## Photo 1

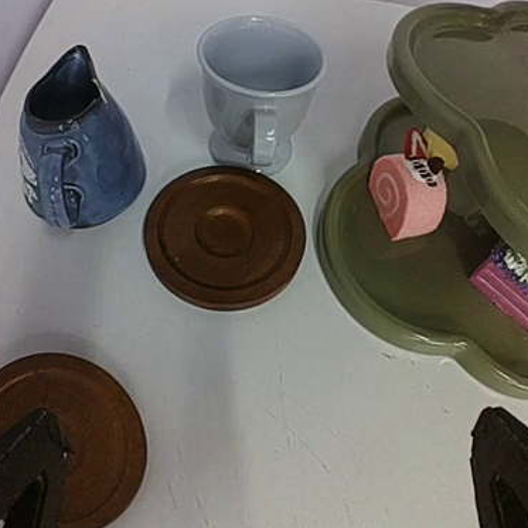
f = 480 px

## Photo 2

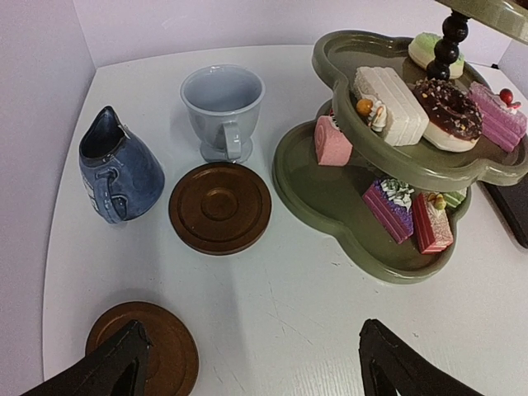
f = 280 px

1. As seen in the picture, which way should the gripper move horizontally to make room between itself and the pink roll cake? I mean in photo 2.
left
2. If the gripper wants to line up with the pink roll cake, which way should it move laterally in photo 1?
right
